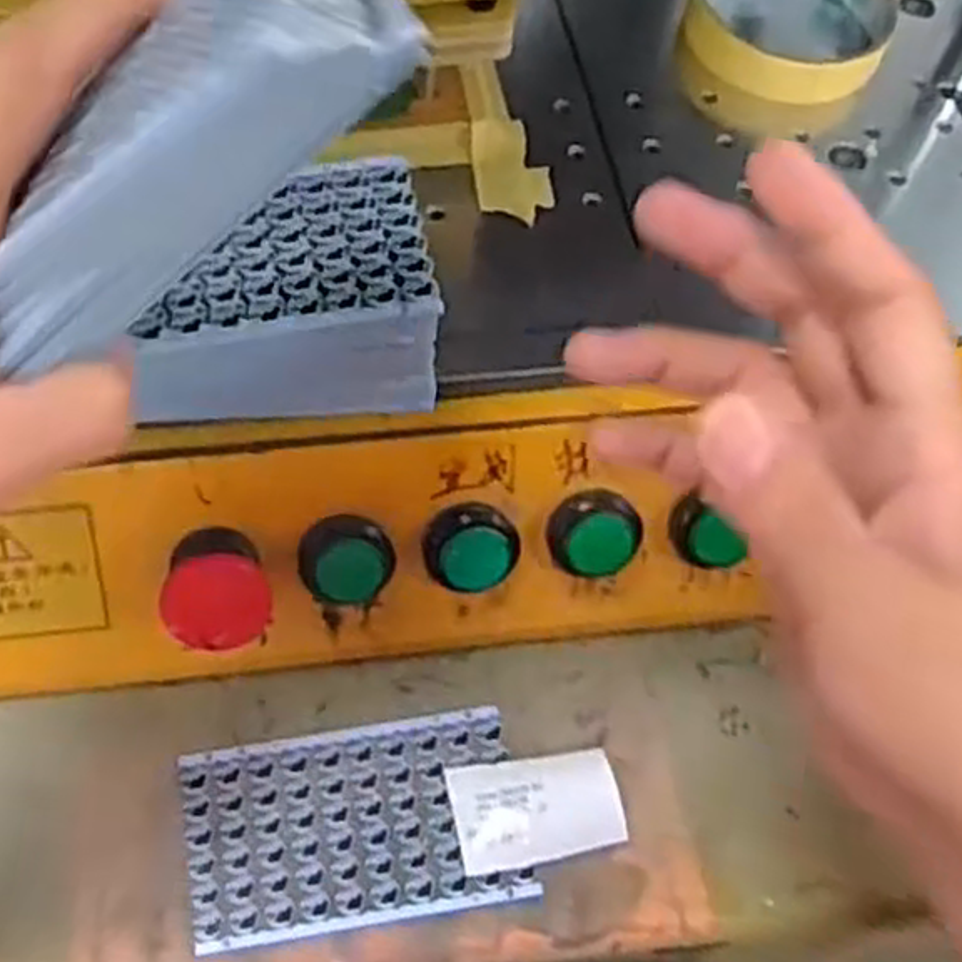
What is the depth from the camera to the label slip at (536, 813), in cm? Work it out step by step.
Edge pixels: (454, 824), (622, 799)
Real size across the view: about 5.8 cm
Size in the image = sqrt((622 - 454)^2 + (824 - 799)^2) = 170 px
Focal length: about 1160 px
Distance = focal length * real size / size in the image = 1160 * 5.8 / 170 = 39.6 cm
